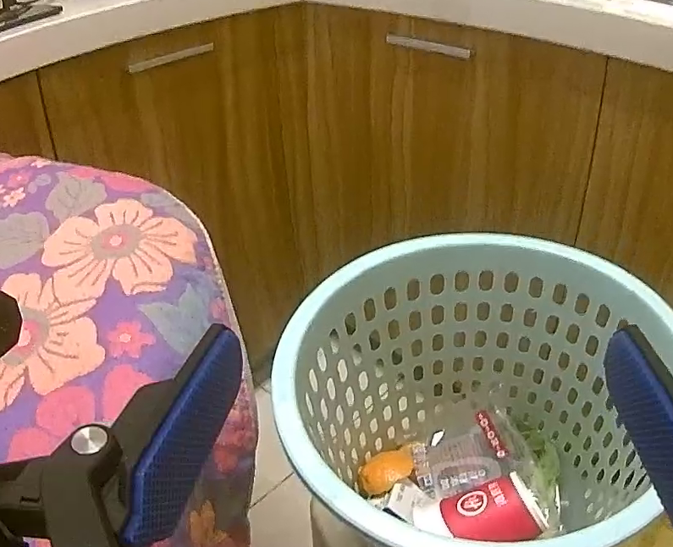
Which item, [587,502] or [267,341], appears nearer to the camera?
[587,502]

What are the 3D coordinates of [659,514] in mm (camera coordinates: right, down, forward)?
(147, 124, 198)

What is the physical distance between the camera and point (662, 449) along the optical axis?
0.079m

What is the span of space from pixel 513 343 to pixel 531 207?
0.293 meters

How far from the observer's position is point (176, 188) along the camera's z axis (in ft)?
2.595

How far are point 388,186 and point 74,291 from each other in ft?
2.065

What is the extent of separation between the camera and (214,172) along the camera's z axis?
0.830 meters

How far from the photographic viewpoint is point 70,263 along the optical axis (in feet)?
1.012

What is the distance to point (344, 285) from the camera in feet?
1.215

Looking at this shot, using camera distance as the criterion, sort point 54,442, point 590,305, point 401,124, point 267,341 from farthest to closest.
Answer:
1. point 267,341
2. point 401,124
3. point 590,305
4. point 54,442

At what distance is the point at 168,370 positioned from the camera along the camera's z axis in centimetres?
24.9

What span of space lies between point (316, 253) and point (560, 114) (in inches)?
24.97

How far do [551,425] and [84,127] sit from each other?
0.665m

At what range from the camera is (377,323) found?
0.407m

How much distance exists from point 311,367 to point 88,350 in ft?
0.480

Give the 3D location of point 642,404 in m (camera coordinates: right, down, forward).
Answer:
(0.059, 0.028, 0.089)

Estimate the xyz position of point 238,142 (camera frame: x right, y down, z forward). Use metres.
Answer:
(-0.166, -0.211, 0.836)

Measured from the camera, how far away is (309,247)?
107.4 centimetres

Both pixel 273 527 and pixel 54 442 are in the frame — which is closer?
pixel 54 442

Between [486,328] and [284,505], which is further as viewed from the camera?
[284,505]

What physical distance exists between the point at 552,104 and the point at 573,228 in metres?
0.168

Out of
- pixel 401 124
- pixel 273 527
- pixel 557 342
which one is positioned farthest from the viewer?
pixel 273 527

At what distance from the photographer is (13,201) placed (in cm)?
37.8
